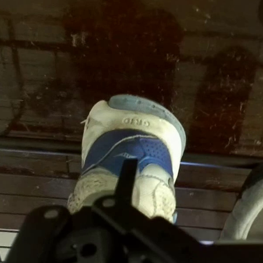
Please compare the spot at 47,152 and the spot at 187,12 and say which is nearer to the camera. Reply in plain English. Closer: the spot at 47,152
What distance is the spot at 205,50 from the camera at? Reply in plain English. It's about 394 mm away.
If you measured from the camera, how much farther would the spot at 252,231 be than the spot at 165,251? Reply in plain English. 221 mm, approximately.
What's the range from the camera to the spot at 132,13? Reply in plain English. About 383 mm.
Please estimate how far the spot at 47,152 lies from the spot at 132,13. Reply in plain English. Roughly 190 mm in a straight line.
Estimate the true distance between the spot at 48,113 and the spot at 252,231. Reply in plain English. The distance is about 319 mm.
Is the camera more than 800 mm away from the spot at 48,113? Return a boolean. false
